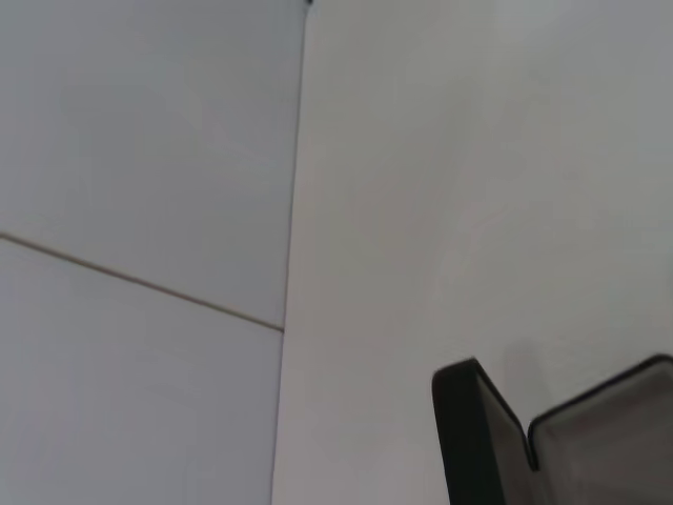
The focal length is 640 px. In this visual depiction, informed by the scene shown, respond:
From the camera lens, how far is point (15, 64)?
0.405m

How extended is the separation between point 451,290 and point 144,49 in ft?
0.991

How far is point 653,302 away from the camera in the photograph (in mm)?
226

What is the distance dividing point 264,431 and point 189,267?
114 mm

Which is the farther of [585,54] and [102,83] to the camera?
[102,83]

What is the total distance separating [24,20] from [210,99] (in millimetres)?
132

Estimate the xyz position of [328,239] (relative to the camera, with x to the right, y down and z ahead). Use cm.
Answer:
(-0.1, -1.1, 43.2)

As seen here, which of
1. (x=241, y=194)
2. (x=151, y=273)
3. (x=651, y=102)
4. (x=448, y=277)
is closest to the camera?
(x=651, y=102)

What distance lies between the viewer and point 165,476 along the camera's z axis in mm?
351

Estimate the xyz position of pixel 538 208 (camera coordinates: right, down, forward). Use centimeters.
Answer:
(9.3, -2.1, 28.5)

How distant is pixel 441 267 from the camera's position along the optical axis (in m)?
0.325

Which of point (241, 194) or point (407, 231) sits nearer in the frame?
point (407, 231)

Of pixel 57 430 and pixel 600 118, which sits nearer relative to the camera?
pixel 600 118

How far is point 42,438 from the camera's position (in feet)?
1.061

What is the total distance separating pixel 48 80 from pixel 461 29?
0.855 feet

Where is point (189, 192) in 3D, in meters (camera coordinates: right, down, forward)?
(-0.096, -0.044, 0.440)

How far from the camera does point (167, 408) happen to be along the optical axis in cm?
36.7

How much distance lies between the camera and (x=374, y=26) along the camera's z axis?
0.486 m

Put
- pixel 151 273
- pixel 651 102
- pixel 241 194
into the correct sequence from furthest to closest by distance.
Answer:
1. pixel 241 194
2. pixel 151 273
3. pixel 651 102

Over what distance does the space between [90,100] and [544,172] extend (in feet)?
0.967

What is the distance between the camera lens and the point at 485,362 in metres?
0.280

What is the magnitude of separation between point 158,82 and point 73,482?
0.278 m

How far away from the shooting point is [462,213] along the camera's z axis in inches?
12.87
